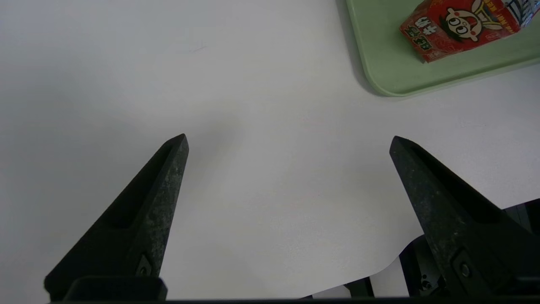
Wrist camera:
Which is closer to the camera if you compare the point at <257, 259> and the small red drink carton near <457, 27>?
small red drink carton near <457, 27>

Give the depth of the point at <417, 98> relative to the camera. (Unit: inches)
10.7

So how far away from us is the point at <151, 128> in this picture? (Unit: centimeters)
25.6

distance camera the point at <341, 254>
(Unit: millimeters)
269

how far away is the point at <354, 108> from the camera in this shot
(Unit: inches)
10.6

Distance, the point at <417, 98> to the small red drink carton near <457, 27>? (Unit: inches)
2.9

